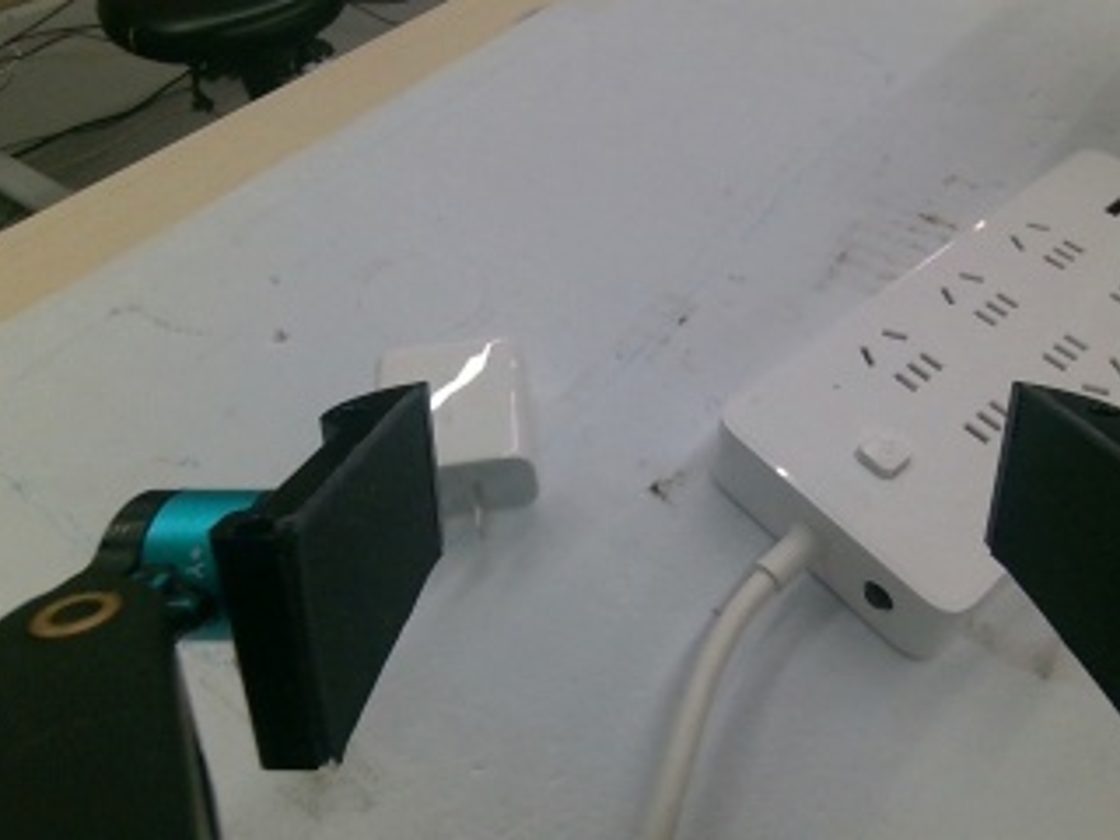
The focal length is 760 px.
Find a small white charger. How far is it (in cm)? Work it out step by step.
Location: (470, 372)
Edges: (449, 343), (467, 510)
Apparent size = √((467 − 449)² + (510 − 343)²) = 168 px
Physical size ≈ 5.4 cm
Depth = focal length × physical size ÷ apparent size = 760 × 5.4 ÷ 168 = 24.4 cm
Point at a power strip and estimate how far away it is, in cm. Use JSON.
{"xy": [1093, 288], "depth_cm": 25.5}
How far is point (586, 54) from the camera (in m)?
0.411
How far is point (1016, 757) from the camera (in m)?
0.192
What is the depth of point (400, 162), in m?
0.349
